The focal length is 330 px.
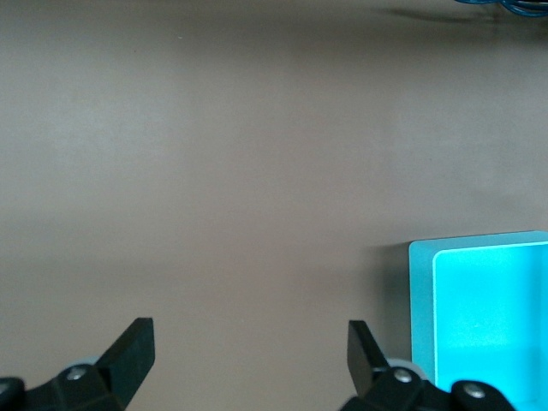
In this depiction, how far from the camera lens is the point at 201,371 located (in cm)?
55.0

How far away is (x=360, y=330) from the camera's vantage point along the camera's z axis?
13.4 centimetres

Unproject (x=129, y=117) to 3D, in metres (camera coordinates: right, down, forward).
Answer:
(-0.222, -0.135, 0.500)

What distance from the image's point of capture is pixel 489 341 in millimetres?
558

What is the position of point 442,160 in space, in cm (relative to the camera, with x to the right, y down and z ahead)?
(26.2, -7.3, 52.0)

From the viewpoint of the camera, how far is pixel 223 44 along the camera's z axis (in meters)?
0.491

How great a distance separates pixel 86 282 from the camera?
0.528m

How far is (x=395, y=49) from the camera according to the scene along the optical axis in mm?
498

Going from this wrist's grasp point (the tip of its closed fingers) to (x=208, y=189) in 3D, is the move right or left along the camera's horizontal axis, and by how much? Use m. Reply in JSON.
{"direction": "left", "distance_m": 0.094}

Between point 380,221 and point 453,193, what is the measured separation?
12.4 centimetres

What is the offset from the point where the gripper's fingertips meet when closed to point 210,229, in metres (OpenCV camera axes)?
(-0.093, -0.023, 0.360)

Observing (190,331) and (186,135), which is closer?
(186,135)

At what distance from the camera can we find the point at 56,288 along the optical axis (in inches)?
20.77

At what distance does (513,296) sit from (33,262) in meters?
0.786

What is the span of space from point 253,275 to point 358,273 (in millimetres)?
169

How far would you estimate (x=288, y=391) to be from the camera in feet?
1.834

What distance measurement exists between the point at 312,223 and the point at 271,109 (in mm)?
188

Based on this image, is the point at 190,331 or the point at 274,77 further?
the point at 190,331

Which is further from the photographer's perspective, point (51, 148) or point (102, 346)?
point (102, 346)

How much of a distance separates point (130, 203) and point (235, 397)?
0.368m

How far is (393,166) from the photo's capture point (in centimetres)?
51.9

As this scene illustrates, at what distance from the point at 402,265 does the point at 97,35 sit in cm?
58.8

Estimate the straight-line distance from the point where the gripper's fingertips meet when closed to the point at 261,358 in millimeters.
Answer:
432

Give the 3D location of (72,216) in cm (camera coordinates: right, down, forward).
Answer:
(-31.9, 1.5, 51.5)

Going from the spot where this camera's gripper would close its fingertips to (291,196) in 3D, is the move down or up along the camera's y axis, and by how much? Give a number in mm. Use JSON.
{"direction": "up", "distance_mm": 76}
